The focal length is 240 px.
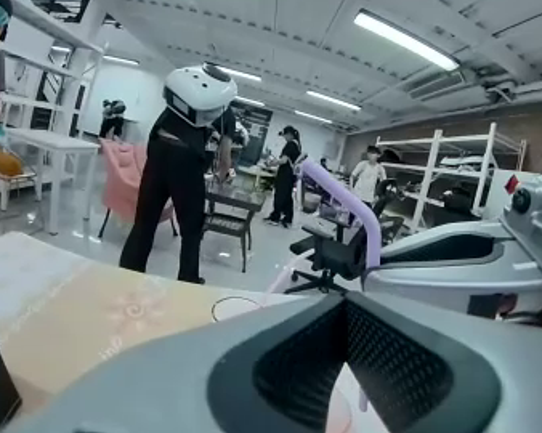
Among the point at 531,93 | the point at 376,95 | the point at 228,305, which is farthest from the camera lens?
the point at 376,95

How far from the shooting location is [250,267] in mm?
2419

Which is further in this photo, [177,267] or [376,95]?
[376,95]

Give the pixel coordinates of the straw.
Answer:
[372, 242]

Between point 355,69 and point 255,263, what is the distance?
332.9 cm

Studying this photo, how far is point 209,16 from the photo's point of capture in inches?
122.37

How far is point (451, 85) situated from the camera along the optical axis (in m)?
2.313

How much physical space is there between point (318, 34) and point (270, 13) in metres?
0.752

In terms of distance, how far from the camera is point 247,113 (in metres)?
5.064

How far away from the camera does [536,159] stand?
1.620 metres

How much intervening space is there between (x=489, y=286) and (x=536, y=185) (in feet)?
0.267

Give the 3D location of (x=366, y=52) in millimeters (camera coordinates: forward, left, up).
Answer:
(2877, -1327, 2449)

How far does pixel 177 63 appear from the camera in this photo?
5.054 m

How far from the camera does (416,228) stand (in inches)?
117.03

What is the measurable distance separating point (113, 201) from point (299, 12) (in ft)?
9.817

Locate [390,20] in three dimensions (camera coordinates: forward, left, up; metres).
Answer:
(1.932, -1.242, 2.208)

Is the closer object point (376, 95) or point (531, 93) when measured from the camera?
point (531, 93)

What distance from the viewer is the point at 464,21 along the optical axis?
1.355m
